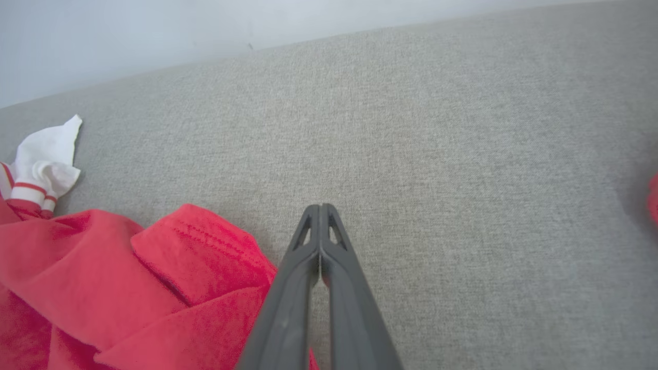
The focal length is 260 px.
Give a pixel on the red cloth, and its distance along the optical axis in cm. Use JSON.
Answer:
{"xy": [127, 273], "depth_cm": 12.1}

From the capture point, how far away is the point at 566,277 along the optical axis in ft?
0.38

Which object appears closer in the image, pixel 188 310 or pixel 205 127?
pixel 188 310

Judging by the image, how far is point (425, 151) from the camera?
0.525ft

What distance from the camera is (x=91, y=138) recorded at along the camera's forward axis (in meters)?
0.24

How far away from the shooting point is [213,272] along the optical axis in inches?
4.93

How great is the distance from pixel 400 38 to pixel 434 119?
10.0cm

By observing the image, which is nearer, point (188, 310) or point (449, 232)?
point (188, 310)

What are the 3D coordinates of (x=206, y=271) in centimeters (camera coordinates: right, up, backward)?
(-6.2, -4.4, -12.5)

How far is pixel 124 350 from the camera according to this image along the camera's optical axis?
0.325ft

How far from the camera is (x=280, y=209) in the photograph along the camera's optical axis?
0.523 feet

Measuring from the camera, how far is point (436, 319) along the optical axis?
11.7 centimetres

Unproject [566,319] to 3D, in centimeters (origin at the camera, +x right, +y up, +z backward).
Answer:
(11.0, -6.2, -10.7)

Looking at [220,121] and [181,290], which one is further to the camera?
[220,121]

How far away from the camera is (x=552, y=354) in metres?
0.10

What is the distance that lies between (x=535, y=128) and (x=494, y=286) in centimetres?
10.2

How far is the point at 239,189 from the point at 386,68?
5.77 inches

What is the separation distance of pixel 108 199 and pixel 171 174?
0.06m
